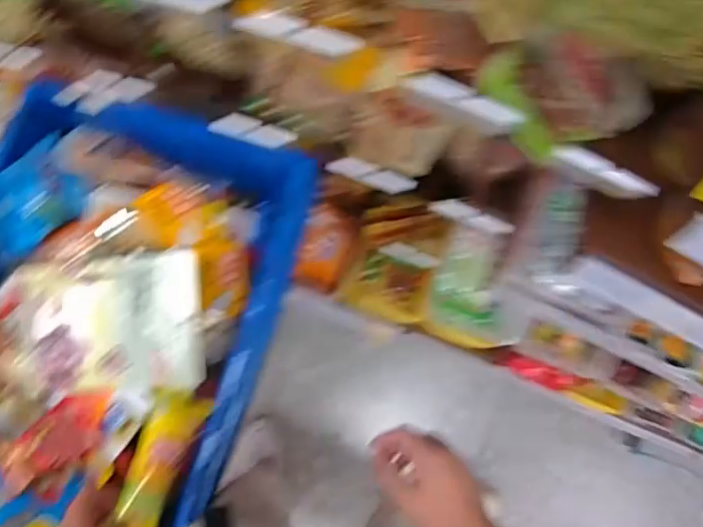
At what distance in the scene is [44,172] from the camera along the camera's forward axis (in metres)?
0.78

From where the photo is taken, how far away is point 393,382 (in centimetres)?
158.4

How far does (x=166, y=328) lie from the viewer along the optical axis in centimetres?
74.6

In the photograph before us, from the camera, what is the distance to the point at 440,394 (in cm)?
153.3

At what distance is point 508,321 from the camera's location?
1029 millimetres

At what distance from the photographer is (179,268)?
0.76 meters

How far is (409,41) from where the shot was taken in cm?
66.4

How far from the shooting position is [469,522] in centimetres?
54.9

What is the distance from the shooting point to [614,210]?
2.001ft
